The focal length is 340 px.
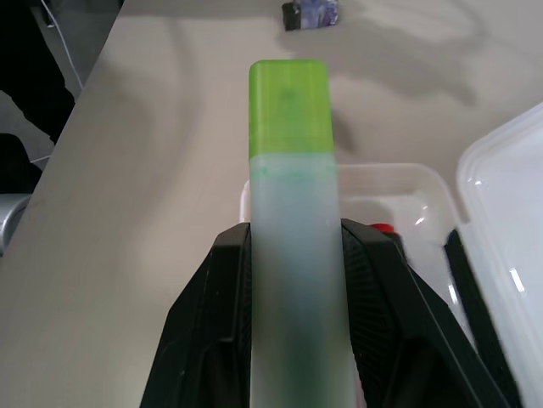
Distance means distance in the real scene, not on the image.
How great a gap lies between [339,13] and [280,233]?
8.90 inches

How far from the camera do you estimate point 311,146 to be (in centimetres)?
9.1

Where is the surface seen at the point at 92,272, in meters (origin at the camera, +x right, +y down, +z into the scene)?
(-0.076, 0.030, 0.144)

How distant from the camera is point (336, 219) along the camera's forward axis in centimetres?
8.8

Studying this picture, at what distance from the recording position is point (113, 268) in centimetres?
14.5

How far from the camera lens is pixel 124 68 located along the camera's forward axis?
0.709ft

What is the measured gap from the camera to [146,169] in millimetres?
172

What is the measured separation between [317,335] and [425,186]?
0.368ft

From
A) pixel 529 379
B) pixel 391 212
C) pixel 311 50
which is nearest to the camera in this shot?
pixel 529 379

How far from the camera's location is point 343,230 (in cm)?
8.8

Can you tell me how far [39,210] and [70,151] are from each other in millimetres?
37

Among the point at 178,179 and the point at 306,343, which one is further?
the point at 178,179

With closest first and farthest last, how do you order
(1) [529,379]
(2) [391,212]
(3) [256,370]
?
1. (3) [256,370]
2. (1) [529,379]
3. (2) [391,212]

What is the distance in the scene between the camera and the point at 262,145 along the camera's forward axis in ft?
0.30

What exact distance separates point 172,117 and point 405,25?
0.574 feet

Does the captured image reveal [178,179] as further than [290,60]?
Yes

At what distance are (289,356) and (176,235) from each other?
0.09 m

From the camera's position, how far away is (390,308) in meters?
0.06

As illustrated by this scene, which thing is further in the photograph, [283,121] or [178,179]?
[178,179]

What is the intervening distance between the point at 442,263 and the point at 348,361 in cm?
8.7

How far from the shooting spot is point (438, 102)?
19.5 cm

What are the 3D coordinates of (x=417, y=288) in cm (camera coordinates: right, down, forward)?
(2.9, 1.6, 6.4)

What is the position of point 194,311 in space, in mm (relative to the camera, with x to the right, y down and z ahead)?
(-14, 20, 63)
